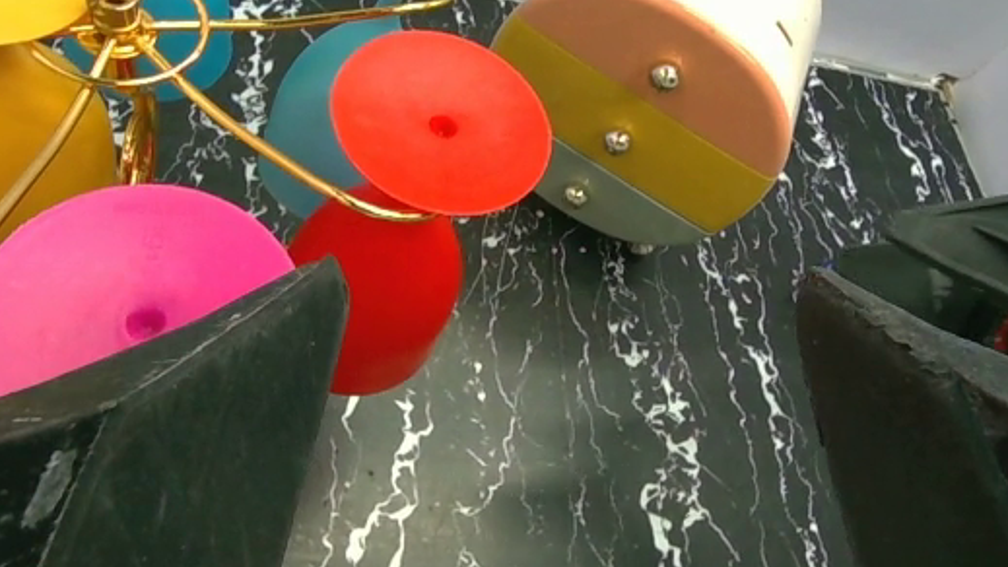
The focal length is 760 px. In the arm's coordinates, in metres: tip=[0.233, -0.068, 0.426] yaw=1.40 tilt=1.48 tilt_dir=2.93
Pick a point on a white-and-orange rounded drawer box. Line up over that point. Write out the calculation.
White-and-orange rounded drawer box: pixel (661, 43)
Going straight down, the gripper lands at: (306, 561)
Offset right in the picture ≈ 0.142 m
Offset up in the picture ≈ 0.289 m
Picture right, in the arm's axes = (cos(yaw), sin(yaw)) = (cos(1.40), sin(1.40)) = (0.170, 0.985)
Picture up, in the arm's axes = (-sin(yaw), cos(yaw)) = (-0.985, 0.170)
Move = offset right * picture right + offset up * picture up = 0.142 * (0.170, 0.985) + 0.289 * (-0.985, 0.170) = (-0.261, 0.189) m
New position = tip + move = (0.233, -0.068) + (-0.261, 0.189) = (-0.028, 0.121) m
Length of the move = sqrt((-0.261)^2 + 0.189^2) = 0.322 m
Lined up before the move (within 0.02 m)? 0.322 >= 0.02, so no
